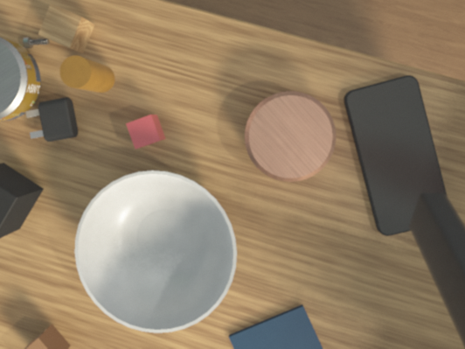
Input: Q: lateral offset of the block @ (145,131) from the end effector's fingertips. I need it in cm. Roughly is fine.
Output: left by 8 cm
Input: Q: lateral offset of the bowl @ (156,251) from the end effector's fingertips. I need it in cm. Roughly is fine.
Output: left by 7 cm
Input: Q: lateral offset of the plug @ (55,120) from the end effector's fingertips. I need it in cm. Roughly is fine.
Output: left by 17 cm
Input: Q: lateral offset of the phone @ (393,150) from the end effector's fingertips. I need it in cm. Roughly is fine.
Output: right by 17 cm
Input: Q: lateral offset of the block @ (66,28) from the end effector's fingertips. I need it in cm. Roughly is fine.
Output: left by 15 cm
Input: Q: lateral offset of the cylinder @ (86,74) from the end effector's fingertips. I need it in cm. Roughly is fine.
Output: left by 12 cm
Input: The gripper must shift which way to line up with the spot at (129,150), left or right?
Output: left
